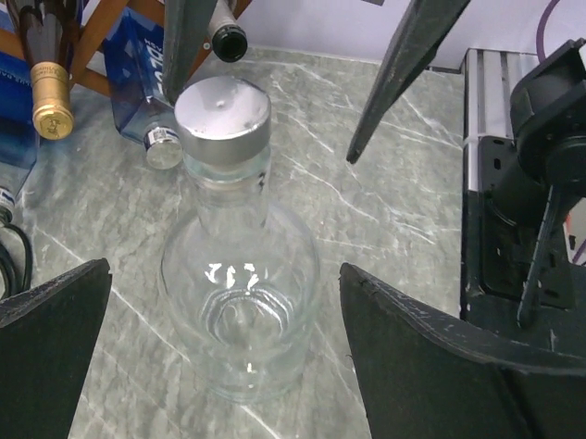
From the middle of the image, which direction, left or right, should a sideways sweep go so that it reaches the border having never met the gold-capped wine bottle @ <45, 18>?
right
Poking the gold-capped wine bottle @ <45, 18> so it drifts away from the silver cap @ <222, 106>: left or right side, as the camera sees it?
right
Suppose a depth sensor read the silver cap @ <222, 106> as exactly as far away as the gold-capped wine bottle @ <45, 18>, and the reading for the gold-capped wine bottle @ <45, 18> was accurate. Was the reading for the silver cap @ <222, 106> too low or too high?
too high
